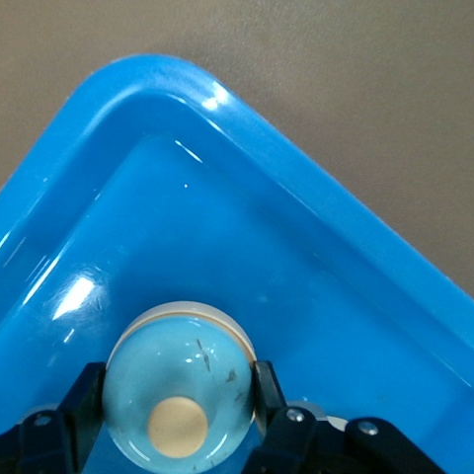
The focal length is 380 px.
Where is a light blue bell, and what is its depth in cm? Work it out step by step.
Pixel: (177, 380)
Edge pixels: (103, 394), (253, 381)
Size in the image = sqrt((253 - 103)^2 + (394 - 381)^2) = 151 px
Physical size: about 5.3 cm
Depth = focal length * physical size / size in the image = 380 * 5.3 / 151 = 13.3 cm
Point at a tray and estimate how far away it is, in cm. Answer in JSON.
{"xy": [211, 227], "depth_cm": 17.1}
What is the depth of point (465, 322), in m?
0.148
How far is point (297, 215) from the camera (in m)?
0.153
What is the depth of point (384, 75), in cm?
16.5
